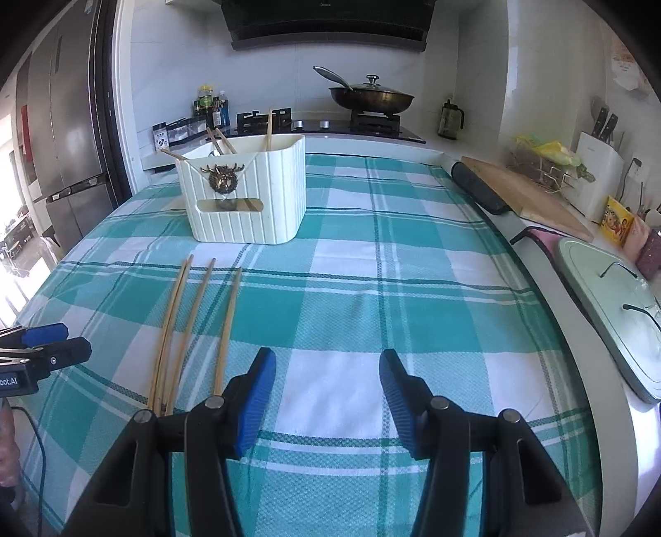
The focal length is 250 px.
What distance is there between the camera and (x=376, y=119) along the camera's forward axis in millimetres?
761

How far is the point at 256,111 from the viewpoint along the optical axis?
0.884 metres

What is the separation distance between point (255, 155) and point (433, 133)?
1122 millimetres

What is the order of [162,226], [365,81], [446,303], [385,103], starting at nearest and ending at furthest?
1. [446,303]
2. [162,226]
3. [385,103]
4. [365,81]

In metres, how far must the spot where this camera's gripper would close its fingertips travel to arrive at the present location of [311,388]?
0.072

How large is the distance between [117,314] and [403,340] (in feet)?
1.052

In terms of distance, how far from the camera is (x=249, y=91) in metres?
0.958

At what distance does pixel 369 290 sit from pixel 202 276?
0.195 meters

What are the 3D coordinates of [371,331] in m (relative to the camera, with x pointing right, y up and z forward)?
(0.041, -0.042, 0.227)

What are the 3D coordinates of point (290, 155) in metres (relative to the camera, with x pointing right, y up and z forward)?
(-0.041, 0.149, 0.261)

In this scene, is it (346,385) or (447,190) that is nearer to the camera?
(346,385)

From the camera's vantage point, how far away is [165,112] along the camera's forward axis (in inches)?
27.60

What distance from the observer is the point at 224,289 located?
0.262m

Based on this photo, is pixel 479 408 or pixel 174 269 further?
pixel 174 269

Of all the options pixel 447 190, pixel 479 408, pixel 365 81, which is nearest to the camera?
pixel 479 408

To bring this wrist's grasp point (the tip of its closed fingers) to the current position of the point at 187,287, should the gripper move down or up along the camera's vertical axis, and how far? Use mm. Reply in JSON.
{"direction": "up", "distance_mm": 34}

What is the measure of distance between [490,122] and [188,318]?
1.036 meters

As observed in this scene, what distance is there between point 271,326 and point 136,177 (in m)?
0.889

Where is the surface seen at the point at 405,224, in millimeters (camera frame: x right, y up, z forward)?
(124, 95, 372)

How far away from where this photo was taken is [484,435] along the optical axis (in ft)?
0.202

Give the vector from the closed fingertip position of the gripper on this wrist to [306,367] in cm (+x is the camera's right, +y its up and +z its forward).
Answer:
(-1.7, -3.0, 6.9)

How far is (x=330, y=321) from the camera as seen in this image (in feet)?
0.773

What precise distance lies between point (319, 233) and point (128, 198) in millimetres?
859

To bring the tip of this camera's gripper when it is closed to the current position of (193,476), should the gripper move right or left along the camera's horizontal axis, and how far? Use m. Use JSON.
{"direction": "left", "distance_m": 0.034}

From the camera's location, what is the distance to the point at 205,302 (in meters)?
0.247

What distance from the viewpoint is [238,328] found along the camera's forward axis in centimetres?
22.6

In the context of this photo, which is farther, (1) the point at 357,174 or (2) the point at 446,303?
(1) the point at 357,174
